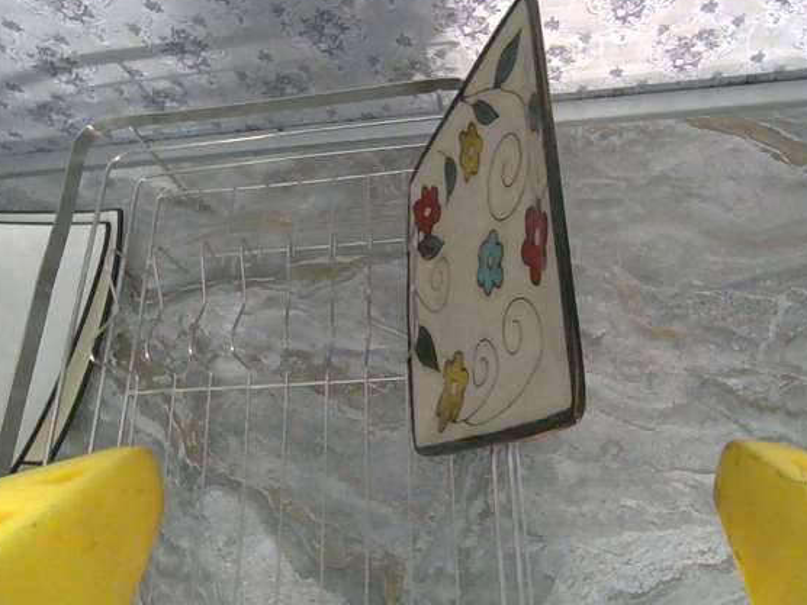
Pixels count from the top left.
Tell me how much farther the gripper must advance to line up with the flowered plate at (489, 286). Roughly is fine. It's 20 cm.
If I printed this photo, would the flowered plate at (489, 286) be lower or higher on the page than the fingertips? The flowered plate at (489, 286) is higher in the photo.
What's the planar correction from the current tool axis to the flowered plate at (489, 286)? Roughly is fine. Go 3 cm to the right and 7 cm down.
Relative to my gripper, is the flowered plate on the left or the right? Right, that's it.
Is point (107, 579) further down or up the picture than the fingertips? In the picture, point (107, 579) appears further down.
